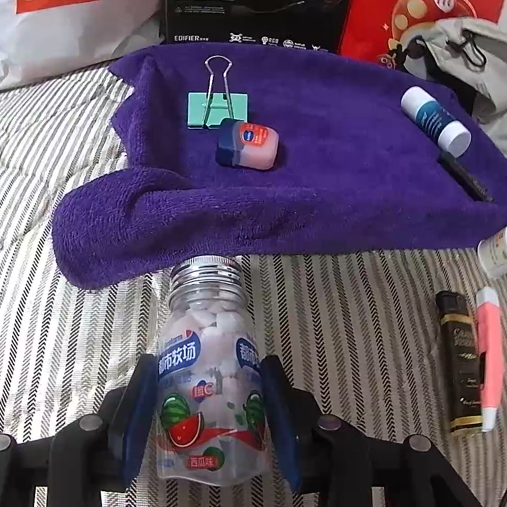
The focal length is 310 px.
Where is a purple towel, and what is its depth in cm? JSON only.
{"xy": [356, 179], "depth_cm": 18.2}
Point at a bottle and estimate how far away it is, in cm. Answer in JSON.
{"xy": [212, 432], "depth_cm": 8.1}
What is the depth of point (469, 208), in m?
0.133
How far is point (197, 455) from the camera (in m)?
0.079
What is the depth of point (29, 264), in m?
0.150
